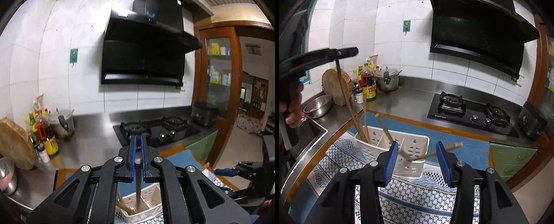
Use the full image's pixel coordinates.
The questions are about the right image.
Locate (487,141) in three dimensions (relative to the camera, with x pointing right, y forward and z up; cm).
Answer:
(38.8, 46.7, -12.9)

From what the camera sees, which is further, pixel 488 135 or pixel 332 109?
pixel 332 109

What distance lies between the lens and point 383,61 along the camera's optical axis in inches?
38.82

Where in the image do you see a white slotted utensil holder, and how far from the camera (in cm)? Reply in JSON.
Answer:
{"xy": [364, 150], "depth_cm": 25.9}

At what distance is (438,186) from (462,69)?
0.92 m

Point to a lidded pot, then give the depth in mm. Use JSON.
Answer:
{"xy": [387, 79], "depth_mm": 734}

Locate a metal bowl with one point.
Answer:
(318, 105)

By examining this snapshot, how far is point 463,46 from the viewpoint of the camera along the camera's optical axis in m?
0.66

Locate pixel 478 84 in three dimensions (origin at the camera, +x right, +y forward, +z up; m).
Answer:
(0.597, 0.848, 0.310)

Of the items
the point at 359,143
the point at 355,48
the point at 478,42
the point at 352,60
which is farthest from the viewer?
the point at 352,60

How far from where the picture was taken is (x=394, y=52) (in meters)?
0.91

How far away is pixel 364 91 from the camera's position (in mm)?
725

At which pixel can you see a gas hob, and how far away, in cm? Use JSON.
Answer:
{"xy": [468, 112], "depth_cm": 73.7}

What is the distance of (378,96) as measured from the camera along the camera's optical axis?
0.84m

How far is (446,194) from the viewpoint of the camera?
0.26 meters

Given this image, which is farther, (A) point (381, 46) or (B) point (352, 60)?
(A) point (381, 46)

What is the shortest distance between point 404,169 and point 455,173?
0.24 meters

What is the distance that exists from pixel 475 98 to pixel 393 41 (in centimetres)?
97.9

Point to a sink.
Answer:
(304, 134)

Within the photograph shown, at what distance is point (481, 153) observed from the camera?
369 millimetres

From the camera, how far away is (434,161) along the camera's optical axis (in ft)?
1.20

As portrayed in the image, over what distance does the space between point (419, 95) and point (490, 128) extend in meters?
0.63

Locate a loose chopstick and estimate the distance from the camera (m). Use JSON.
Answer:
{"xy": [454, 146], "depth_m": 0.162}
